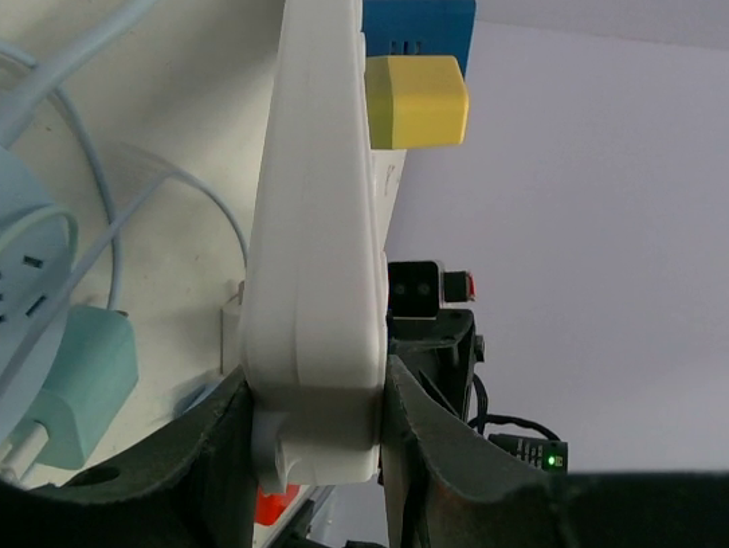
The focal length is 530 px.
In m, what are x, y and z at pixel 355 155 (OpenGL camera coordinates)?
(-0.002, 0.030, -0.134)

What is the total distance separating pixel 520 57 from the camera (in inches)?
33.16

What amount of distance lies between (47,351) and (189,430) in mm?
94

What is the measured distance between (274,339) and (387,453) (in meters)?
0.037

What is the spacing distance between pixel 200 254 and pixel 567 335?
2.241 feet

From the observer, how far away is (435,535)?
62 mm

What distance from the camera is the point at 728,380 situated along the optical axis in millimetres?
776

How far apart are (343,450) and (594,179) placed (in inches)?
31.77

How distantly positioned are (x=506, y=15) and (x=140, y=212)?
0.774m

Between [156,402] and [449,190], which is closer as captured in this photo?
[156,402]

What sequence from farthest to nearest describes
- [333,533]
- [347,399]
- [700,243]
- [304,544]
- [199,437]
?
[333,533] > [700,243] > [304,544] > [347,399] > [199,437]

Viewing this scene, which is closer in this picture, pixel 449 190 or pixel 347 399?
pixel 347 399

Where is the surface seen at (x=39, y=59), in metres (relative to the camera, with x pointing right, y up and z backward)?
(-0.104, 0.068, -0.163)

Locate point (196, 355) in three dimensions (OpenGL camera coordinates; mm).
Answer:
(-100, -48, -310)

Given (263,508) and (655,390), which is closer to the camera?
(263,508)

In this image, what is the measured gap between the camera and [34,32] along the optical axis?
0.521 ft

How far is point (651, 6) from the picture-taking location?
70.0cm

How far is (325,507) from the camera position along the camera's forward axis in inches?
32.28

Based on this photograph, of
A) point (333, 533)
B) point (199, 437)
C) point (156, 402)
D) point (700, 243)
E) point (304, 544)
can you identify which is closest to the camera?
point (199, 437)

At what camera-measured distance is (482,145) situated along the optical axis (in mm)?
854

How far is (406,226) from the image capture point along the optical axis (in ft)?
2.885

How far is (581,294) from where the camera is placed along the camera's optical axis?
2.694 feet

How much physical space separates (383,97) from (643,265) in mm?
715
